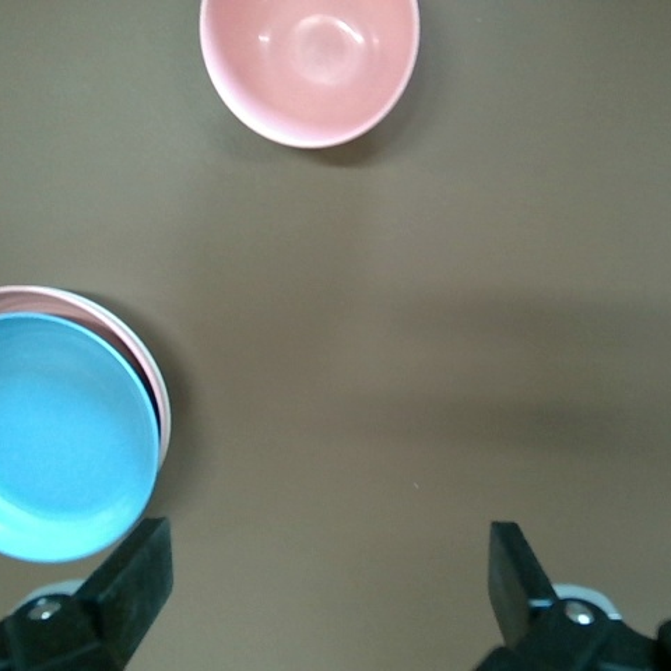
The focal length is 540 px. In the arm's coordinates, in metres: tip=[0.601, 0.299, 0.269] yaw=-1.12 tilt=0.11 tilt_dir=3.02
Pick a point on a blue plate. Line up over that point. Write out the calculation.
Blue plate: at (39, 435)
Going straight down, the gripper lands at: (374, 341)
Error right in the picture: about -0.273 m
Error up in the picture: about -0.075 m
Picture right, in the arm's axes = (cos(yaw), sin(yaw)) = (cos(-1.12), sin(-1.12)) = (0.436, -0.900)
Picture up, in the arm's axes = (-sin(yaw), cos(yaw)) = (0.900, 0.436)
Move = error right * picture right + error up * picture up = -0.273 * (0.436, -0.900) + (-0.075) * (0.900, 0.436) = (-0.187, 0.213) m
New position = tip + move = (0.601, 0.299) + (-0.187, 0.213) = (0.414, 0.512) m
Length of the move = sqrt((-0.187)^2 + 0.213^2) = 0.283 m
Lined up before the move (within 0.02 m)? 0.283 >= 0.02, so no
